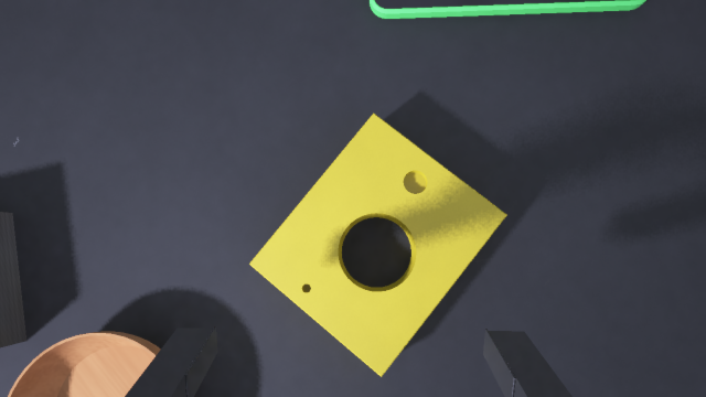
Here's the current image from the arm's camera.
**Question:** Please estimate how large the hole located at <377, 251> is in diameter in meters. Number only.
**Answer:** 0.04

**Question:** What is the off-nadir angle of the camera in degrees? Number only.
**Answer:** 8

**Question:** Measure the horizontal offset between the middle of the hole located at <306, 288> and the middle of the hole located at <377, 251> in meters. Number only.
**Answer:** 0.04

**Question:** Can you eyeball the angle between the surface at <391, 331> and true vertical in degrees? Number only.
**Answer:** 90

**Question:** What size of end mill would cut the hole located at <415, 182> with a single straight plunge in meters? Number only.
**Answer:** 0.01

